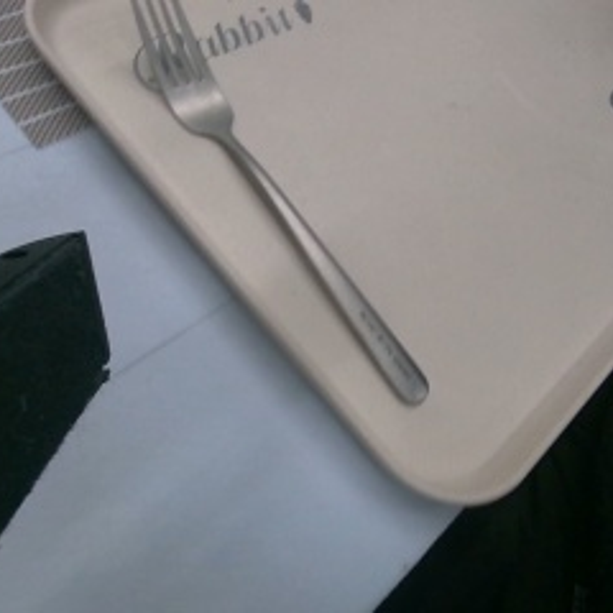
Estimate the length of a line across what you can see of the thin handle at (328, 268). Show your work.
Real size ≈ 12.3 cm
Opposite edges: (242, 144), (420, 399)
Size in pixels = √((420 - 242)² + (399 - 144)²) = 311 px
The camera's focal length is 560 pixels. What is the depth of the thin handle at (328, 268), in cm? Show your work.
Depth = focal length · real size / size in pixels = 560 · 12.3 / 311 = 22.1 cm
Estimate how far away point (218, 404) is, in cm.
18.2
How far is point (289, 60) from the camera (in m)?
0.26
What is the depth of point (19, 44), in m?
0.22
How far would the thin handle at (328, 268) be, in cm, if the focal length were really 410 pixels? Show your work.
Depth = focal length · real size / size in pixels = 410 · 12.3 / 311 = 16.2 cm
